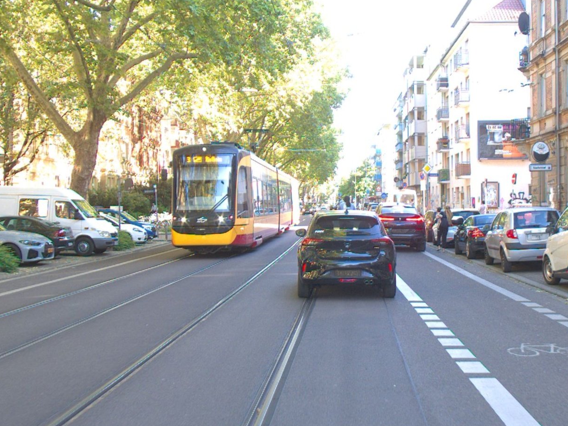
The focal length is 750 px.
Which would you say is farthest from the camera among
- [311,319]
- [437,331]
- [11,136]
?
[11,136]

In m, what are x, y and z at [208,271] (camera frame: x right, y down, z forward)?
(-1.82, 1.35, 18.63)

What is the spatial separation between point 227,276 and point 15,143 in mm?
32363

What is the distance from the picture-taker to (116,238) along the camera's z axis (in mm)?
29546

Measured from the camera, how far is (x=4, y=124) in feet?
153

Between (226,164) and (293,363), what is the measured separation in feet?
57.1

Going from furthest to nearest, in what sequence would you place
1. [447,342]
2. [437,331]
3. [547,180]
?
[547,180], [437,331], [447,342]

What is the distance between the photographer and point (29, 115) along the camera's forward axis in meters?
55.4

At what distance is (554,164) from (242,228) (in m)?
17.4

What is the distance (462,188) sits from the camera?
61.3 metres

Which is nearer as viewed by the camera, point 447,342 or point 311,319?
point 447,342

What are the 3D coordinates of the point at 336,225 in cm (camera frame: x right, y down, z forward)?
(88, 20, 1257)

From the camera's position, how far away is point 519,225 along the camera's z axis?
17.5 meters

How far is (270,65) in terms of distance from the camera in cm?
3388

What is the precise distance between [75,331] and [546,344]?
19.2 feet

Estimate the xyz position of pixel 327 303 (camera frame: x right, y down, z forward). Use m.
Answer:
(0.70, 1.38, 12.10)

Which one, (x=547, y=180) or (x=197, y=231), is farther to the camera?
(x=547, y=180)

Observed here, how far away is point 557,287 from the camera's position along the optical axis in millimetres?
13963

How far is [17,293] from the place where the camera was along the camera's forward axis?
15.2m

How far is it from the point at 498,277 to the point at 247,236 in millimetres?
10010

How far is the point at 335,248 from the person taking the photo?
1235 cm

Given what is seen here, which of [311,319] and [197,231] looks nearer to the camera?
[311,319]

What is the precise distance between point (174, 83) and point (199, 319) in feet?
110
